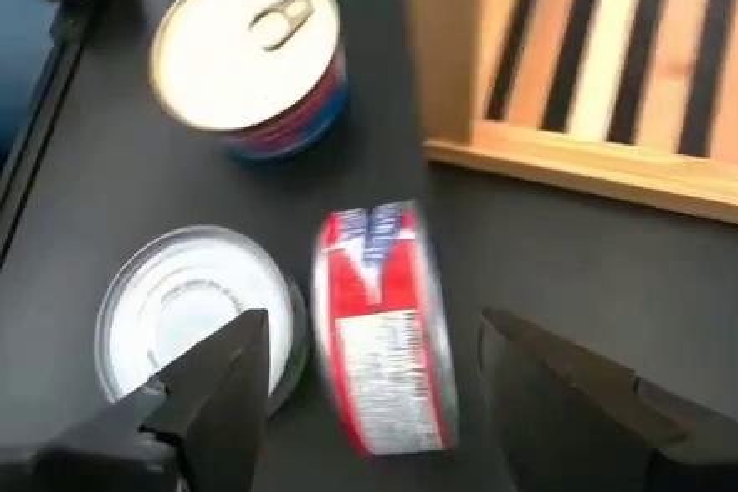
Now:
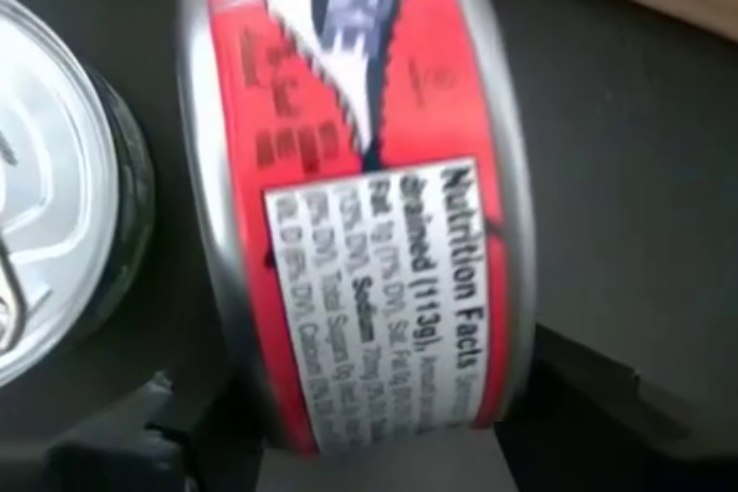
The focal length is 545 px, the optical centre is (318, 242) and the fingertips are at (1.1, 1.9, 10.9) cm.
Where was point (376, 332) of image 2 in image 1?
[379, 376]
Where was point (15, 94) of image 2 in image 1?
[249, 283]
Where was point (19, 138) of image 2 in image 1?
[244, 300]
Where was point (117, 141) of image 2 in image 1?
[292, 302]
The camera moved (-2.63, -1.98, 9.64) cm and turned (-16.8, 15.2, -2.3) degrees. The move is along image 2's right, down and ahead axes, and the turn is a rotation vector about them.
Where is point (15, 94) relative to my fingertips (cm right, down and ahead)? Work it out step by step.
Same point in image 1: (249, 283)
Lens distortion: small
Corrected for the turn = (249, 283) rotated by (16.8, -15.2, 2.3) degrees = (90, 111)
Disparity in x = 90 - 15 = 75 px
Pixels from centre = 90 - 318 = -228 px
Depth = (focal length * move right - pixels from centre * move ahead) / disparity = (545 * (-2.63) - (-228) * 9.64) / 75 = (-1433.35 - (-2197.92)) / 75 = 764.57 / 75 = 10.2 cm
Right of the camera = (x - centre x) * depth / focal length = (15 - 318) * 10.2 / 545 = -5.7 cm
Down from the camera = (y - centre y) * depth / focal length = (94 - 242) * 10.2 / 545 = -2.8 cm
From the fingertips = (right, down, depth) - fingertips = (-5.7, -2.8, 10.2) - (1.1, 1.9, 10.9) = (-6.8, -4.7, -0.7) cm
If I closed now, would that point be between the fingertips? no
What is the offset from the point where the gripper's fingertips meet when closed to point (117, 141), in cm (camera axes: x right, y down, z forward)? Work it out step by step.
Same point in image 1: (292, 302)
Lens distortion: small, but the shift is too small to rely on once the turn is undone
Estimated depth ~ 10.5 cm
Right of the camera = (x - centre x) * depth / focal length = (117 - 318) * 10.5 / 545 = -3.9 cm
Down from the camera = (y - centre y) * depth / focal length = (141 - 242) * 10.5 / 545 = -1.9 cm
From the fingertips = (right, down, depth) - fingertips = (-3.9, -1.9, 10.5) - (1.1, 1.9, 10.9) = (-5.0, -3.8, -0.4) cm
If I closed now, would that point be between the fingertips? no
